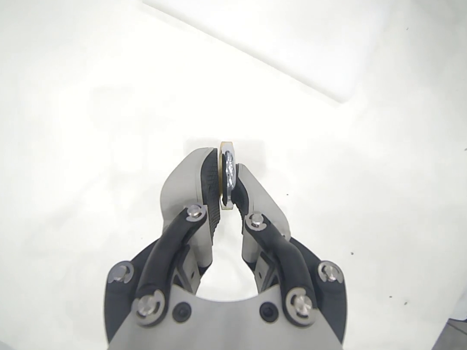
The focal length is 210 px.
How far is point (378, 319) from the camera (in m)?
0.20
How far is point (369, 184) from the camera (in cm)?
18.8
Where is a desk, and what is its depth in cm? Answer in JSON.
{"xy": [70, 93], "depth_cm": 16.5}
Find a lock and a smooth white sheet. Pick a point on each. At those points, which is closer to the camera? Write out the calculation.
Lock: pixel (225, 174), depth ≈ 10.1 cm
Smooth white sheet: pixel (289, 19), depth ≈ 17.4 cm
Compare the depths: 10.1 < 17.4
Answer: lock
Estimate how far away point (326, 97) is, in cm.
18.1
